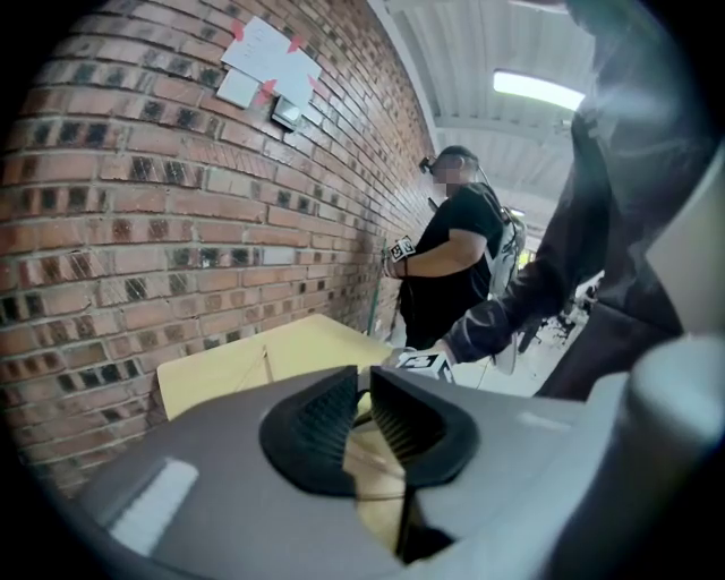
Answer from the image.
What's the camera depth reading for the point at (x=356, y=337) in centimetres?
62.7
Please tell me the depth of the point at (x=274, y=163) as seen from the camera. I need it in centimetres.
39.4
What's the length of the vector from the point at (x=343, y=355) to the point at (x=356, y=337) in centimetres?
12.7
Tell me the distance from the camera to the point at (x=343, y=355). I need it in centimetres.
50.6
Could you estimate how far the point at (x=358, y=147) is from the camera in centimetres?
65.9
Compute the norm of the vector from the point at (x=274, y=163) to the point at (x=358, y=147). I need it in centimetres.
45.0
